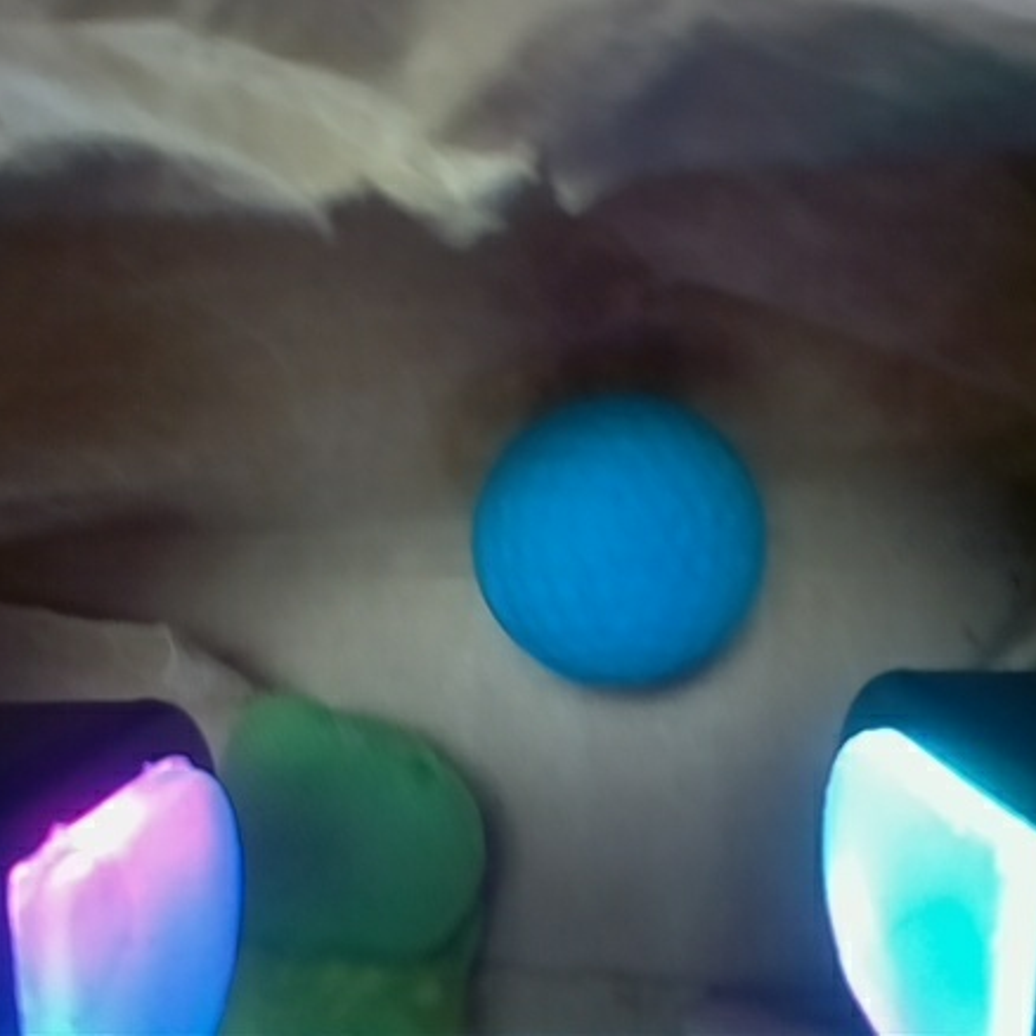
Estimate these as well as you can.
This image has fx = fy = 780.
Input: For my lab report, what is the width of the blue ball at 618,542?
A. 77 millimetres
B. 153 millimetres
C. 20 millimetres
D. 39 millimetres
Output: D
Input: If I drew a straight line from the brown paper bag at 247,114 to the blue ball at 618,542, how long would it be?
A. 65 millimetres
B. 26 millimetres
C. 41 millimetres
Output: A
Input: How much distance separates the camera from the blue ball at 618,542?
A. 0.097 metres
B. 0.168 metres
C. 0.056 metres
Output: A
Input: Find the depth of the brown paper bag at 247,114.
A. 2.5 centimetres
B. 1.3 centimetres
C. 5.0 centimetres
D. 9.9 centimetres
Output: C
